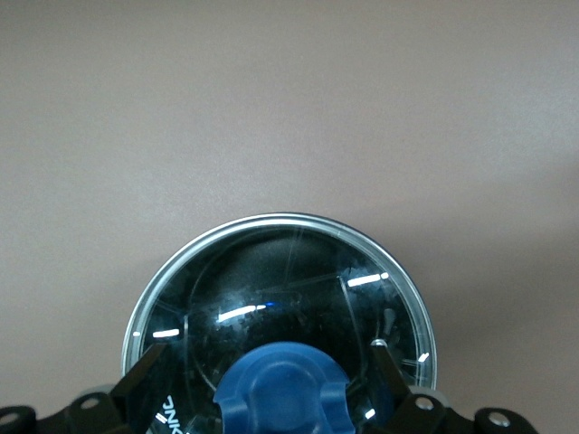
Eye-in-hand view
Question: Side offset from my fingertips to the blue knob? Report lengths in cm.
Answer: 0.6 cm right

Question: How much higher or lower than the tool line is the blue knob, as seen by the wrist camera? Report lengths in cm.
Answer: 0.5 cm down

Question: Range to the blue knob? Report lengths in cm.
Answer: About 13.7 cm

